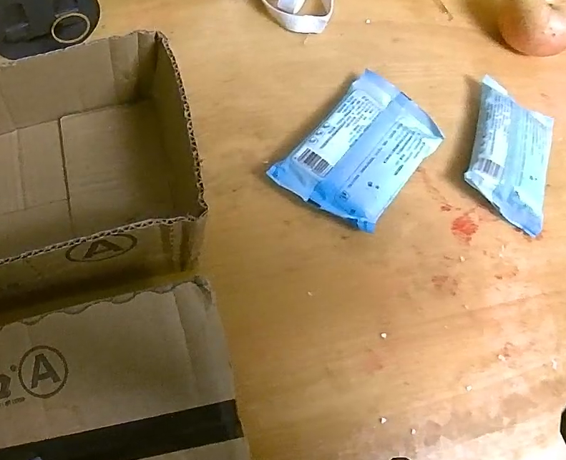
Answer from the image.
Q: Which one's further back, pixel x=142, y=5 or pixel x=50, y=270? Use a full sentence.
A: From the camera's viewpoint, the farther of pixel x=142, y=5 and pixel x=50, y=270 is pixel x=142, y=5.
Q: What's the z-distance of pixel x=250, y=412 from the camera? Tell me briefly.
A: Pixel x=250, y=412 is at a depth of 29 cm.
Q: So how far away from us is pixel x=297, y=354 in this picture? Use a full sentence.
A: The distance between the camera and pixel x=297, y=354 comes out to 31 cm.
Q: Please verify whether the lens is less than 46 cm from pixel x=484, y=285. Return a boolean.
A: True
Q: What depth would a depth sensor at the camera report for pixel x=321, y=314? Use a full sentence.
A: From the viewpoint of this photo, pixel x=321, y=314 is 32 cm away.
Q: What's the depth to pixel x=122, y=116? Tell me briefly.
A: The distance between the lens and pixel x=122, y=116 is 34 cm.
